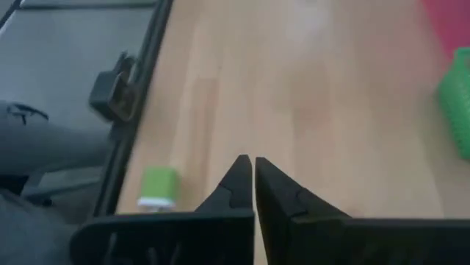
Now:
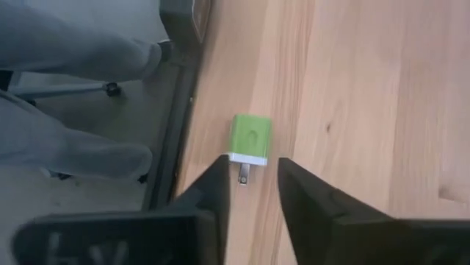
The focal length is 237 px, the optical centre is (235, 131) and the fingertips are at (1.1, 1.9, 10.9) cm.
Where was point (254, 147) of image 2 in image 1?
[160, 190]
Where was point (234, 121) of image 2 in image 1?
[146, 173]
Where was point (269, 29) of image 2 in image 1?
[185, 104]
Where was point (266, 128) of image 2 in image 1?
[171, 175]
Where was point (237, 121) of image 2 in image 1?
[148, 172]
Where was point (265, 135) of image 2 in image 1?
[169, 180]
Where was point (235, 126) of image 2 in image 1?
[146, 177]
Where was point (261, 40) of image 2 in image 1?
[179, 113]
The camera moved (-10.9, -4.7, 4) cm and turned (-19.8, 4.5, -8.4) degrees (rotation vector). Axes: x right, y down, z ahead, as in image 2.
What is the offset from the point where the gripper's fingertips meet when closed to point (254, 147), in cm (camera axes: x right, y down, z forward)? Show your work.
In image 1: (160, 190)
Lens distortion: small
Corrected for the turn = (160, 190) rotated by (19.8, -4.5, 8.4) degrees = (138, 94)
Shift in x = 138 − 254 = -116 px
Pixels from centre = 138 − 235 = -97 px
Depth = (focal length × move right − pixels from centre × move ahead) ÷ shift = (237 × (-10.9) − (-97) × 4) ÷ (-116) = (-2583.3 − (-388)) ÷ (-116) = -2195.3 ÷ (-116) = 18.9 cm
Right of the camera = (x − centre x) × depth ÷ focal length = (254 − 235) × 18.9 ÷ 237 = 1.5 cm
Down from the camera = (y − centre y) × depth ÷ focal length = (147 − 131) × 18.9 ÷ 237 = 1.3 cm
Offset = (right, down, depth) − fingertips = (1.5, 1.3, 18.9) − (1.1, 1.9, 10.9) = (0.4, -0.6, 8.0) cm
Is that point where the fingertips would close? no
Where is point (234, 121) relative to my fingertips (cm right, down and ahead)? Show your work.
In image 1: (146, 173)
Lens distortion: small
Corrected for the turn = (146, 173) rotated by (19.8, -4.5, 8.4) degrees = (124, 75)
Shift in x = 124 − 234 = -110 px
Pixels from centre = 124 − 235 = -111 px
Depth = (focal length × move right − pixels from centre × move ahead) ÷ shift = (237 × (-10.9) − (-111) × 4) ÷ (-110) = (-2583.3 − (-444)) ÷ (-110) = -2139.3 ÷ (-110) = 19.4 cm
Right of the camera = (x − centre x) × depth ÷ focal length = (234 − 235) × 19.4 ÷ 237 = -0.1 cm
Down from the camera = (y − centre y) × depth ÷ focal length = (121 − 131) × 19.4 ÷ 237 = -0.8 cm
Offset = (right, down, depth) − fingertips = (-0.1, -0.8, 19.4) − (1.1, 1.9, 10.9) = (-1.2, -2.7, 8.5) cm
Is that point where the fingertips would close? no
